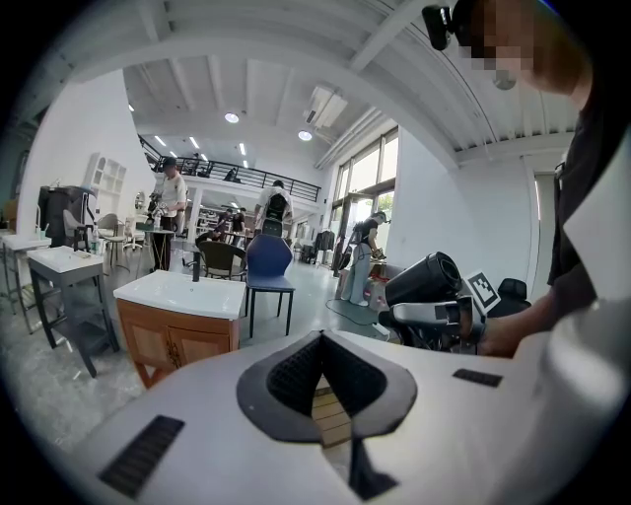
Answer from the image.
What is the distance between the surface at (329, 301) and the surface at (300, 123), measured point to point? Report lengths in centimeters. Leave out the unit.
653
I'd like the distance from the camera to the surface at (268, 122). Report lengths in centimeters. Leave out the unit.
509
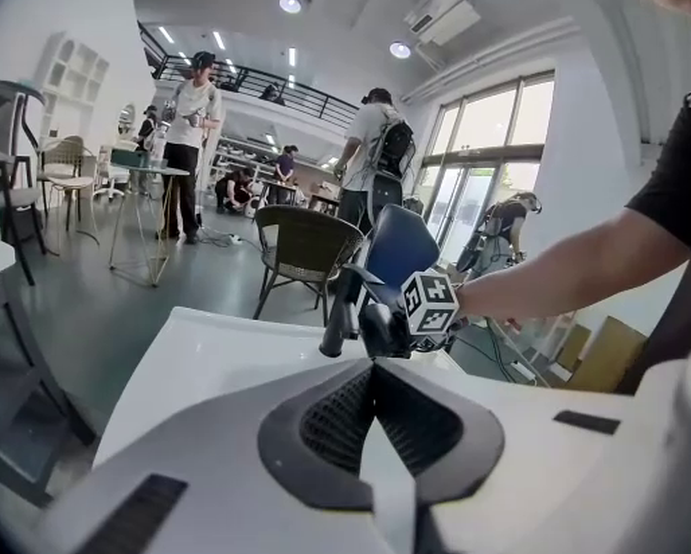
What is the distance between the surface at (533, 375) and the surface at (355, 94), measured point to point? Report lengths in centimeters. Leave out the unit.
706
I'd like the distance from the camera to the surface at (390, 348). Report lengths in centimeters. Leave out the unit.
33
